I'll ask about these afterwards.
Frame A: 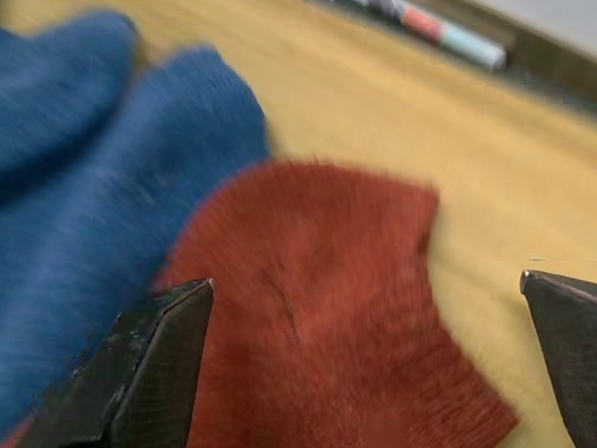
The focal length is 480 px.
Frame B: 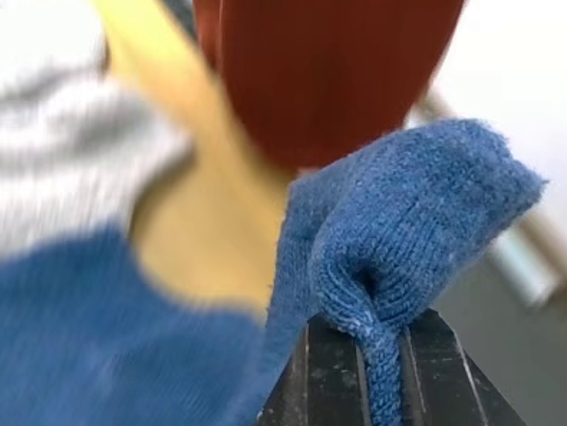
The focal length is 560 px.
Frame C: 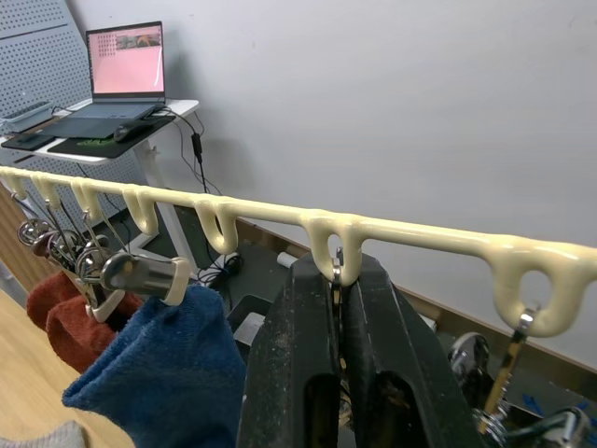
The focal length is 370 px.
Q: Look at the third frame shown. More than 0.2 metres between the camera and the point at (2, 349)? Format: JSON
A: {"result": true}
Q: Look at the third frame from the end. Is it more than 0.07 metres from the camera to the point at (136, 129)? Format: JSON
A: {"result": true}
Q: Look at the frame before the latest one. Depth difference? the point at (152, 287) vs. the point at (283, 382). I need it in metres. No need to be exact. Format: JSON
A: {"result_m": 0.13}
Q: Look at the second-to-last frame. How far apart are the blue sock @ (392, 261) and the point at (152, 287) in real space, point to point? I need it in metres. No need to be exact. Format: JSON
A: {"result_m": 0.14}
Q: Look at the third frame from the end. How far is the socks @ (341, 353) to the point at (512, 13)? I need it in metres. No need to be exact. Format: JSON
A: {"result_m": 0.99}
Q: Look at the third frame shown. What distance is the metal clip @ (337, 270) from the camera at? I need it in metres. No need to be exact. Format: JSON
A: {"result_m": 0.08}
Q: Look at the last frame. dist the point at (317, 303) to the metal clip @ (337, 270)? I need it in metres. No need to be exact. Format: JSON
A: {"result_m": 0.01}
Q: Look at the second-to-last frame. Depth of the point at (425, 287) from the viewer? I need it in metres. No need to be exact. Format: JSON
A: {"result_m": 0.08}
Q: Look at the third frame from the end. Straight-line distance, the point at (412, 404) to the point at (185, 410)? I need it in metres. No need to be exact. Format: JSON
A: {"result_m": 0.05}
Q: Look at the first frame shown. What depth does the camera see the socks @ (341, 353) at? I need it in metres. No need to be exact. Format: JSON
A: {"result_m": 0.11}
